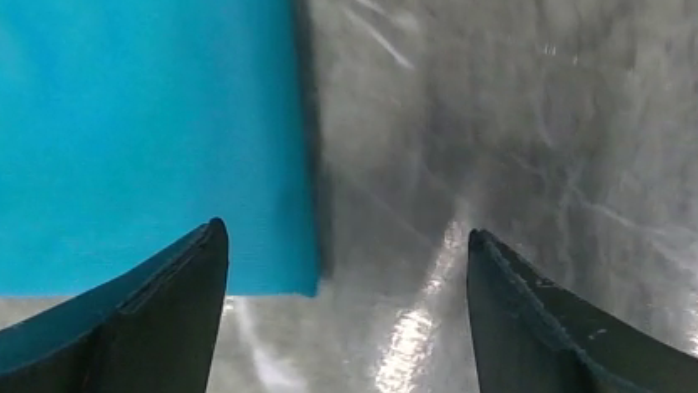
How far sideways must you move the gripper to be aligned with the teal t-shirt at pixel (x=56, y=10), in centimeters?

Close to 9.3cm left.

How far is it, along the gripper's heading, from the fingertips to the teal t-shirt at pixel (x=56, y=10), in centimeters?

That'd be 8.4cm.

